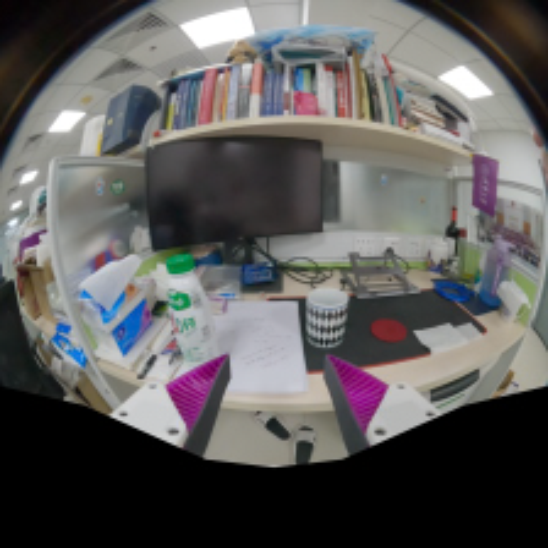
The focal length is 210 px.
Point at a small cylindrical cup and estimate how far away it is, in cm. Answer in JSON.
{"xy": [326, 314], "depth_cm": 36.5}
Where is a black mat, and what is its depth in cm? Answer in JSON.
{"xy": [404, 321], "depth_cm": 44.1}
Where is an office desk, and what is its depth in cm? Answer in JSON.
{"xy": [392, 368], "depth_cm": 31.0}
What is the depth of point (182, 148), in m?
0.502
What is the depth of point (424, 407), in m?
0.060
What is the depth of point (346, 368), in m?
0.119
